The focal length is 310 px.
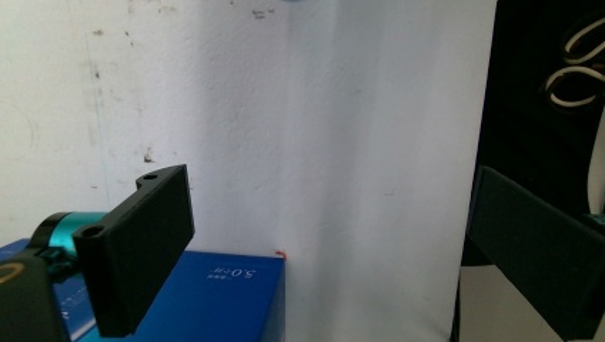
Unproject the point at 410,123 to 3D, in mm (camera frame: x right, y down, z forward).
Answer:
(81, -35, 229)

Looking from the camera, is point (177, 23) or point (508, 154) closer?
point (177, 23)

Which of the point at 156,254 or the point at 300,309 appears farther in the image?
the point at 300,309

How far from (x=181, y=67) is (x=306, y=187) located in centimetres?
13.3

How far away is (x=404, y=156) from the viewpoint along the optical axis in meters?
0.234

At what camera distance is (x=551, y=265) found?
70mm

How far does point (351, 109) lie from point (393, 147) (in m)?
0.043

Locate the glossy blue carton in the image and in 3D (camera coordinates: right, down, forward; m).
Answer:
(214, 299), at (-0.057, 0.086, 0.204)

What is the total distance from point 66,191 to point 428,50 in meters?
0.318

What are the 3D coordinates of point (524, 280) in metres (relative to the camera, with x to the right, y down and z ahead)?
(0.057, 0.028, 0.078)

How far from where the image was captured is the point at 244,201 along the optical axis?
9.98 inches

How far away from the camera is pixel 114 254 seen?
63mm

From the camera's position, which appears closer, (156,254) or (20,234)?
(156,254)

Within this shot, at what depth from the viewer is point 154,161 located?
254mm

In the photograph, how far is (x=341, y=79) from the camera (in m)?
0.227

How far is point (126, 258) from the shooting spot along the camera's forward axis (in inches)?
2.64

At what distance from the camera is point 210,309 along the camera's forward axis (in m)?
0.194

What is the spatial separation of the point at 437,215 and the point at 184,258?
20.6 cm
